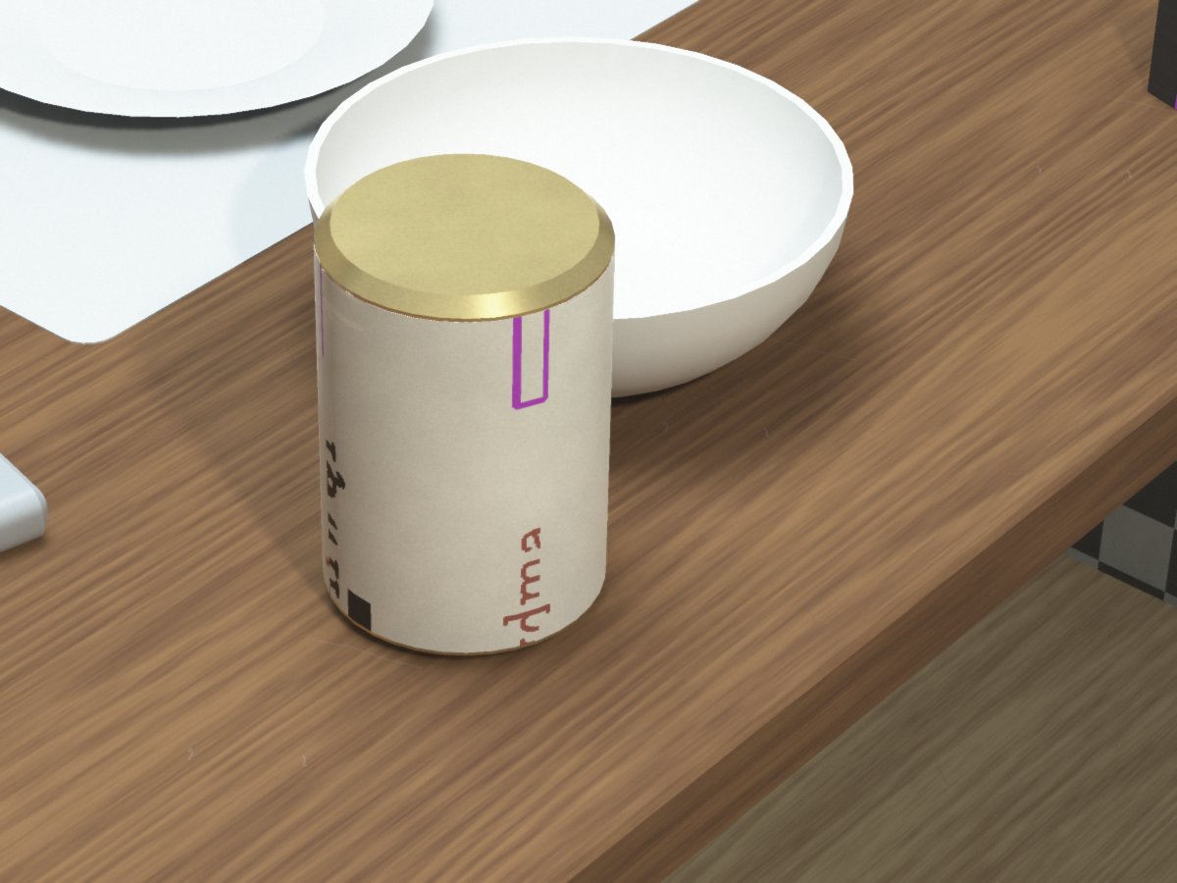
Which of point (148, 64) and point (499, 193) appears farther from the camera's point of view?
point (148, 64)

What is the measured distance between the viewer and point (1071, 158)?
1111 millimetres

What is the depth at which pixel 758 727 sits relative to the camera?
0.88 meters

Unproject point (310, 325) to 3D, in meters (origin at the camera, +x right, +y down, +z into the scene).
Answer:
(-0.081, -0.034, 1.024)

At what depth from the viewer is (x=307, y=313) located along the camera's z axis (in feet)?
3.38

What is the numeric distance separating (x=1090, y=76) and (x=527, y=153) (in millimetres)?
207

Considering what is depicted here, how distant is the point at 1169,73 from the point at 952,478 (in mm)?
226

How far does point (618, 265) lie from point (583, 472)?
0.18m

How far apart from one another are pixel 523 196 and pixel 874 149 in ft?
0.86

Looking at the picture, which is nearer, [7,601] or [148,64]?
[7,601]

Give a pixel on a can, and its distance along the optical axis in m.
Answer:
[464, 402], 0.849 m

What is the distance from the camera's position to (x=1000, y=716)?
2.29 metres

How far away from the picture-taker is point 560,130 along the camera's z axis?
1065mm

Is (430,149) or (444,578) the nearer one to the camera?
(444,578)

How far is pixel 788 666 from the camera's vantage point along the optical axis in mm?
900

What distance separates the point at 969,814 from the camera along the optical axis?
221.3cm

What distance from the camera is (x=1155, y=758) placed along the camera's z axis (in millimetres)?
2261

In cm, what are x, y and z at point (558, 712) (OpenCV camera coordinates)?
(-0.7, 6.8, 88.3)
